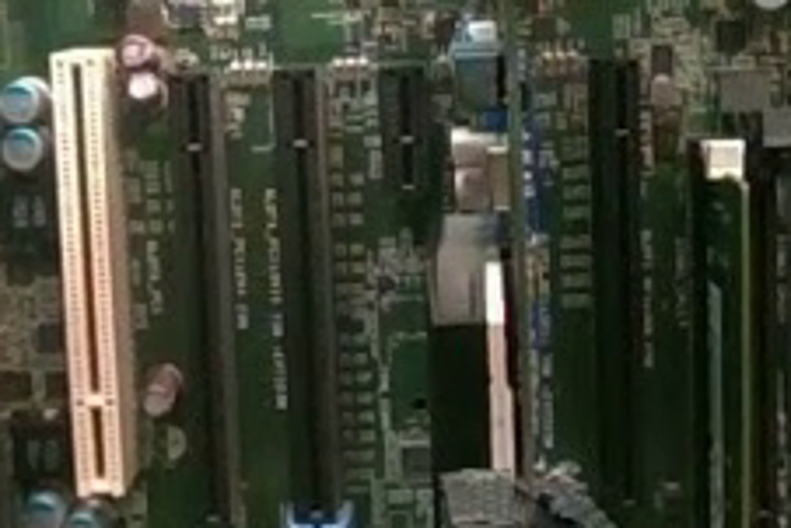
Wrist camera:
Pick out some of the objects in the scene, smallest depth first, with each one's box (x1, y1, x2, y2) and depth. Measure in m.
white PCI slot: [49, 49, 136, 497], 0.259 m
black RAM slot: [270, 70, 340, 514], 0.266 m
black RAM slot: [588, 59, 648, 504], 0.270 m

